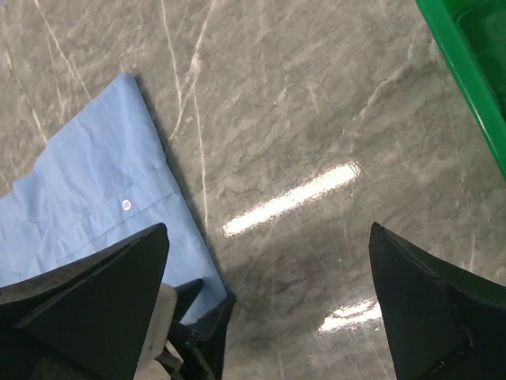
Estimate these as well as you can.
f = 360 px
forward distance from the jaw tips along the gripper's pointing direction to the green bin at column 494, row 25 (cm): 14.9
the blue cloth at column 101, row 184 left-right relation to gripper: left
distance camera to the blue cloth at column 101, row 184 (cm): 40.0
